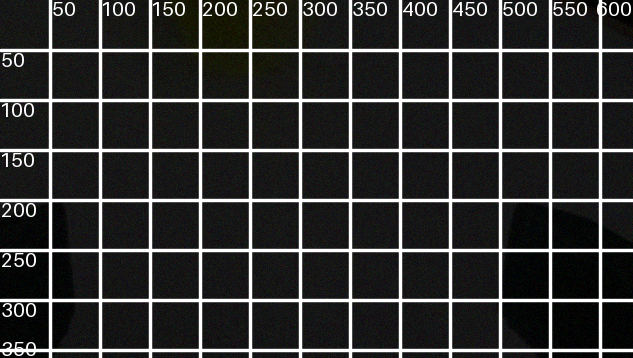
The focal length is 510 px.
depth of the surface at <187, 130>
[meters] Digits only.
0.193
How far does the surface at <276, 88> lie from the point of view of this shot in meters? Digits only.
0.231
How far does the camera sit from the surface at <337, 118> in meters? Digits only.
0.227
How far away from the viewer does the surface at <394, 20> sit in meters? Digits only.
0.313
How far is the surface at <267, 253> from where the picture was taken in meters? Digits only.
0.164
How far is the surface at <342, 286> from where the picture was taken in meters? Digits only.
0.163
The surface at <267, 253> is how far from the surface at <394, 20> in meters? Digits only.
0.200
